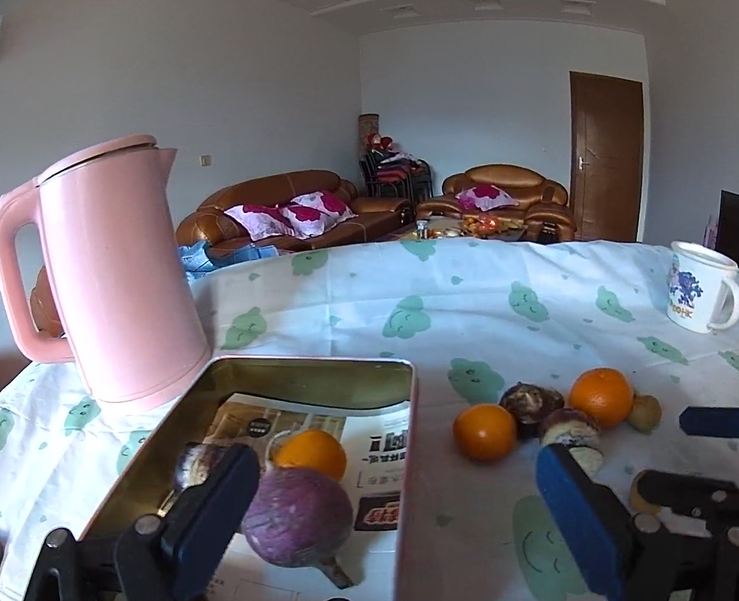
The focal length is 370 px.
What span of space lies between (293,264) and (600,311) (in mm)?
377

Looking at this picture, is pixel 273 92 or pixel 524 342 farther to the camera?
pixel 273 92

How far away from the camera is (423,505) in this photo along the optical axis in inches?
6.90

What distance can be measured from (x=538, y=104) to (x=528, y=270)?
13.578 ft

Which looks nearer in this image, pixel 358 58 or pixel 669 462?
pixel 669 462

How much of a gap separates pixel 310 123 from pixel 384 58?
1.525 meters

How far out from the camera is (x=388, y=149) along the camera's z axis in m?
4.142

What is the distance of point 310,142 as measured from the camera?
3664 mm

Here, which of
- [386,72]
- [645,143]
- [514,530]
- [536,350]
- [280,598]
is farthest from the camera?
[386,72]

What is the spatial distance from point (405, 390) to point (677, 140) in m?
3.885

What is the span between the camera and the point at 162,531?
60mm

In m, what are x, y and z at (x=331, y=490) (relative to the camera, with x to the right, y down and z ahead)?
(-0.017, 0.080, 0.141)

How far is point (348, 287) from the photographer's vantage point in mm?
412

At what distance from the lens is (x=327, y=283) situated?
414 millimetres

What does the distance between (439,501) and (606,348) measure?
23.9 cm

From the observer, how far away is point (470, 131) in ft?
12.842

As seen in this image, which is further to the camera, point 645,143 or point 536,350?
point 645,143

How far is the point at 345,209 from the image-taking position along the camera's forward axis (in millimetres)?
3214

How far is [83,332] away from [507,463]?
34.3cm

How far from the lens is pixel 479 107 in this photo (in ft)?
12.357

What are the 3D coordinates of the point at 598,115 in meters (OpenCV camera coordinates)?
(2.511, -2.215, 3.192)

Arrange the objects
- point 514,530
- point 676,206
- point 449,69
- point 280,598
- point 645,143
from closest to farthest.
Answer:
point 280,598, point 514,530, point 676,206, point 645,143, point 449,69

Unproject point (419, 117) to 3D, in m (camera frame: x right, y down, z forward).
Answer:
(0.577, -2.290, 4.124)
